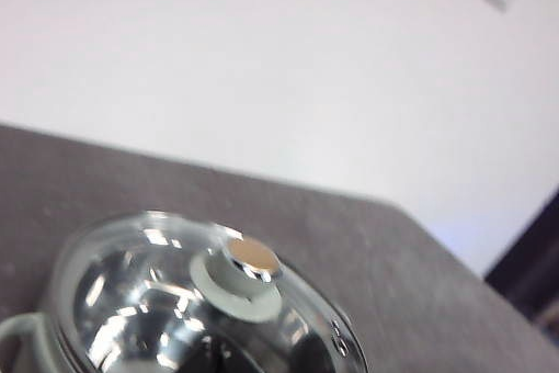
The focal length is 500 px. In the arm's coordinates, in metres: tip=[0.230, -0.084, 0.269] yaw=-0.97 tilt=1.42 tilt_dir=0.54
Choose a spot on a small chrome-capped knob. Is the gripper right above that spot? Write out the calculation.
Small chrome-capped knob: pixel (236, 278)
Spot straight below the gripper: below the picture
Gap right in the picture ~ 0.043 m
Gap up in the picture ~ 0.163 m
Picture right, in the arm's axes = (cos(yaw), sin(yaw)) = (cos(-0.97), sin(-0.97)) = (0.565, -0.825)
Picture up, in the arm's axes = (-sin(yaw), cos(yaw)) = (0.825, 0.565)
Move = gap right * picture right + gap up * picture up = 0.043 * (0.565, -0.825) + 0.163 * (0.825, 0.565) = (0.159, 0.057) m
Goal = tip + move = (0.230, -0.084) + (0.159, 0.057) = (0.389, -0.027) m
Length of the move = sqrt(0.159**2 + 0.057**2) = 0.169 m
Lined up (within 0.02 m)? 0.169 >= 0.02, so no
